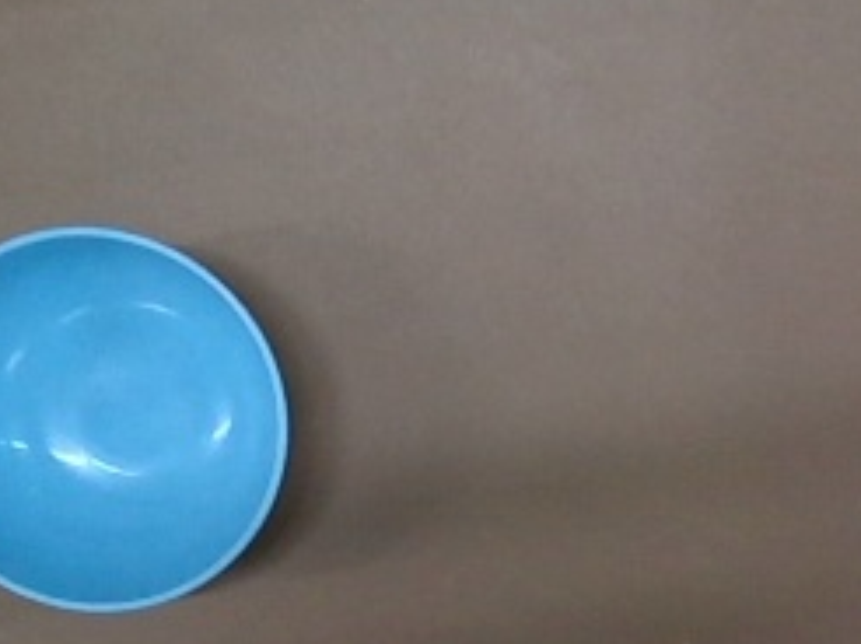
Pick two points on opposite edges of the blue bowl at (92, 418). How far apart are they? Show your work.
True size ≈ 13.4 cm
Edge pixels: (91, 229), (91, 610)
Size in the image = 610 - 229 = 381 px
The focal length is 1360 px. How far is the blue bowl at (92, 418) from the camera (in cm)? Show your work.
Depth = focal length * true size / size in the image = 1360 * 13.4 / 381 = 47.8 cm
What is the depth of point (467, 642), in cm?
54.2
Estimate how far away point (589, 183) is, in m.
0.513
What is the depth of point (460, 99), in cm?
50.6
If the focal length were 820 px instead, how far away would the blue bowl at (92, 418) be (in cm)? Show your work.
Depth = focal length * true size / size in the image = 820 * 13.4 / 381 = 28.8 cm
